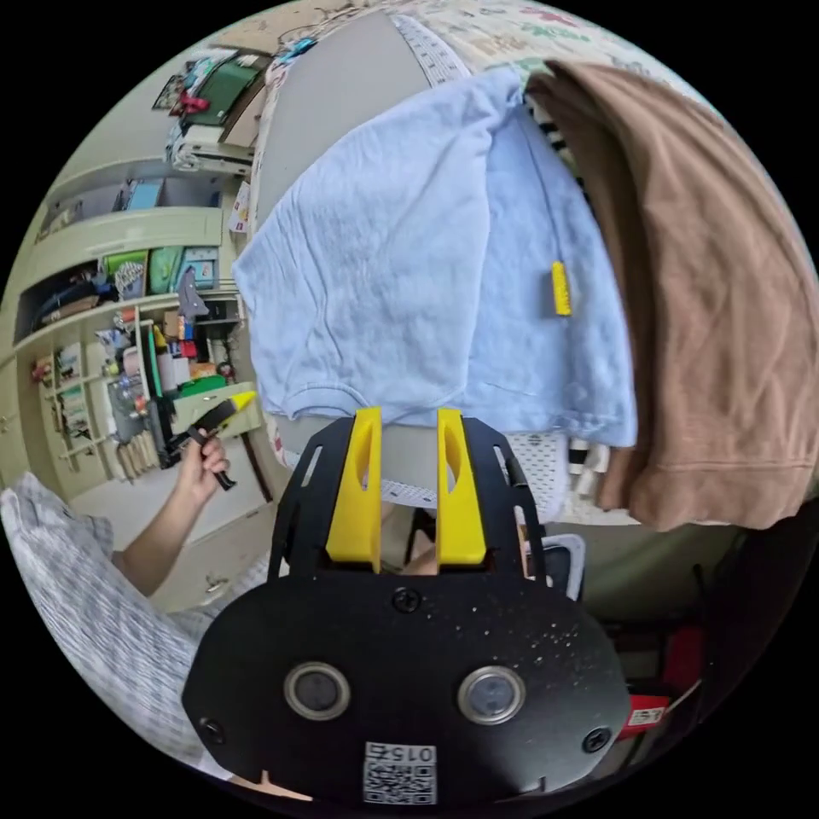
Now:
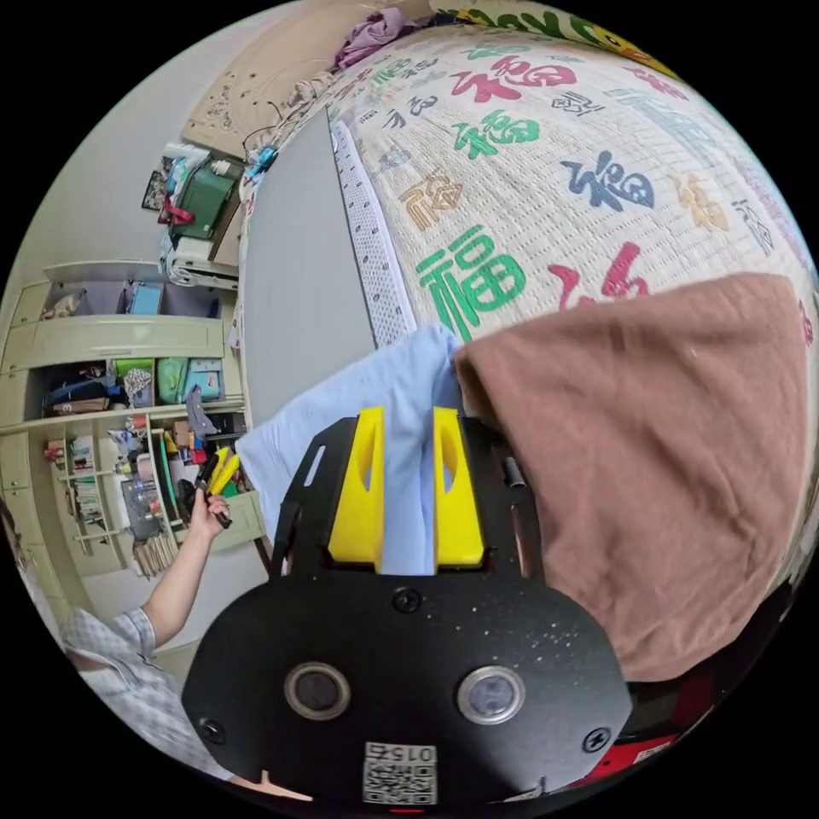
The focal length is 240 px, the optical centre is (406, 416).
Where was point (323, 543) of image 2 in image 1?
on the gripper
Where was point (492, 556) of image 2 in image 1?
on the gripper
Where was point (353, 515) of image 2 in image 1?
moved
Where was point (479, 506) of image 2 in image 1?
on the gripper
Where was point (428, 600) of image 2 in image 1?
on the gripper
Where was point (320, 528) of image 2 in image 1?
on the gripper
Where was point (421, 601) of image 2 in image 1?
on the gripper
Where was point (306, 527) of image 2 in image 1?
on the gripper
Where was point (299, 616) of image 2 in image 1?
on the gripper
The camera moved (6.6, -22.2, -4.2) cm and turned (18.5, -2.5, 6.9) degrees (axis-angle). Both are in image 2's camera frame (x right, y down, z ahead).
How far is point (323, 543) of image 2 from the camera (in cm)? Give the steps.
Same point in image 1: it moves with the camera, so can't triangulate
Depth ≈ 6.2 cm
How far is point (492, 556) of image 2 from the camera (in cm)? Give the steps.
Same point in image 1: it moves with the camera, so can't triangulate
Depth ≈ 5.8 cm
